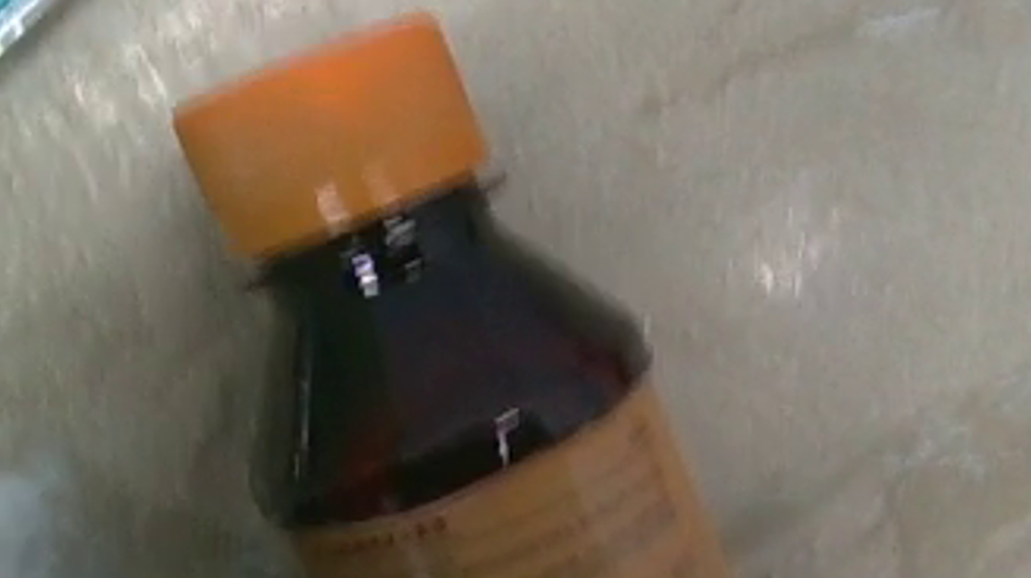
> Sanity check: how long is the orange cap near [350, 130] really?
3 cm
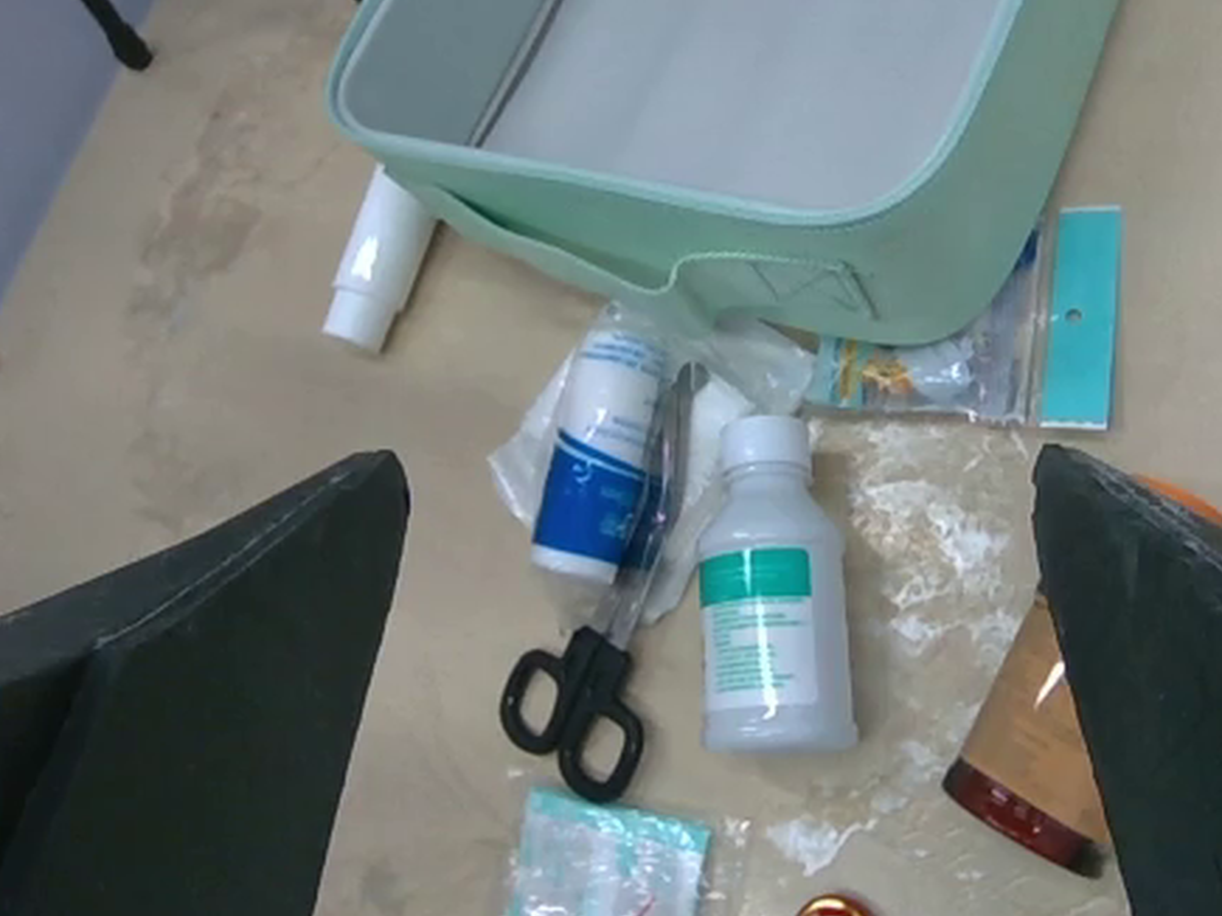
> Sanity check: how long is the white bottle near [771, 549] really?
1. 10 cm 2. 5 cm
1
